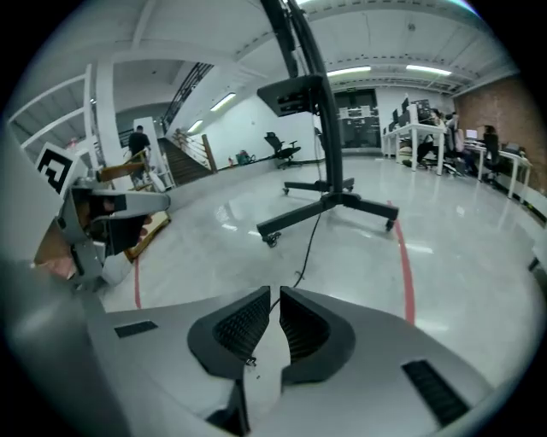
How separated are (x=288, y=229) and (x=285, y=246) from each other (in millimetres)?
132

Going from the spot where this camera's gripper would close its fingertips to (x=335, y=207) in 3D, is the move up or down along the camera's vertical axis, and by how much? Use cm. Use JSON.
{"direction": "up", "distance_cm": 15.6}

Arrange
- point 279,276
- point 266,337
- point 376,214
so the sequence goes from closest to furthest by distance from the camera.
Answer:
point 266,337 < point 279,276 < point 376,214

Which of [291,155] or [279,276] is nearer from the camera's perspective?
[279,276]

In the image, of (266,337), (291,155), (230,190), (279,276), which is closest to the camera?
(266,337)

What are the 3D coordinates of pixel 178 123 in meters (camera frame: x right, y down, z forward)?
(-3.923, -4.124, 3.693)

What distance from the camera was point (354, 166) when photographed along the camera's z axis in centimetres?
204.1

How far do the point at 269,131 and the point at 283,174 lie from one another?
2.144 metres

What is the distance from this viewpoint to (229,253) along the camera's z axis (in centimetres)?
56.0

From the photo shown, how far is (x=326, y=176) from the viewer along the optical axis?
2.405ft

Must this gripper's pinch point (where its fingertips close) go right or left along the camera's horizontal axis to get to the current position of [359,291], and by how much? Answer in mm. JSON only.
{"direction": "right", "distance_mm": 242}

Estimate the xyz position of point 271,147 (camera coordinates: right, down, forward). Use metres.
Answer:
(-0.100, -2.351, 3.567)

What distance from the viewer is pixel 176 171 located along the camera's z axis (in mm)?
3284

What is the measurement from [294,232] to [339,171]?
1.171ft

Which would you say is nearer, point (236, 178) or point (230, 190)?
point (230, 190)

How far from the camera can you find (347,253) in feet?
1.390

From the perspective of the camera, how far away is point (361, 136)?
151.32 inches

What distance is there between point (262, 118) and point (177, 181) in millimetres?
3106

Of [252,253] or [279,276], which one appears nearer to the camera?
[279,276]

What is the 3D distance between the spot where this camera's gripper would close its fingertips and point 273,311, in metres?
0.276

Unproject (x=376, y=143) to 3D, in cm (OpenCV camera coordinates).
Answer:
(387.9, -308.0, 366.9)

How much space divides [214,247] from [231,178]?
2049 mm

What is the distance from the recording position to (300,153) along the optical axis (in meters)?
3.215

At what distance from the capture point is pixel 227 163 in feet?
16.211

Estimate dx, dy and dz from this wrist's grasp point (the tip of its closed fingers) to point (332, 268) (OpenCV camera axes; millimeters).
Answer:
(194, 91, 281)

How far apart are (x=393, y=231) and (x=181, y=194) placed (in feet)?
7.719

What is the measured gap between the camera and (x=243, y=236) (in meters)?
0.664
